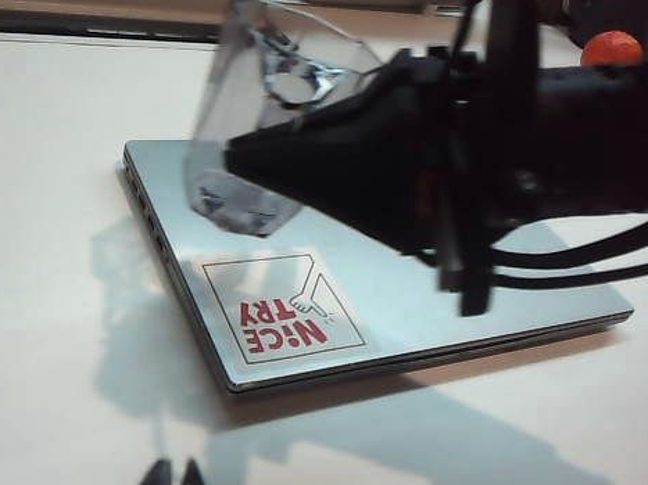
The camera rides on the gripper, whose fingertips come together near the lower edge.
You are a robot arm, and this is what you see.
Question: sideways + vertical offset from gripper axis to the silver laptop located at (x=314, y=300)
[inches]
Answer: 2.1 inches right and 5.6 inches down

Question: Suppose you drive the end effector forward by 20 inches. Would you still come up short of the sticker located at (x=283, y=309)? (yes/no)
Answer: no

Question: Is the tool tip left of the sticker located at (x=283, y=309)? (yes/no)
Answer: yes

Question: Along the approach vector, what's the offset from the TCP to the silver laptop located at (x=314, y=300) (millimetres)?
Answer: 249 millimetres

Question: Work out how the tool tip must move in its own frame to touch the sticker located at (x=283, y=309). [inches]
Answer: 1.3 inches right, 5.5 inches down and 9.3 inches forward

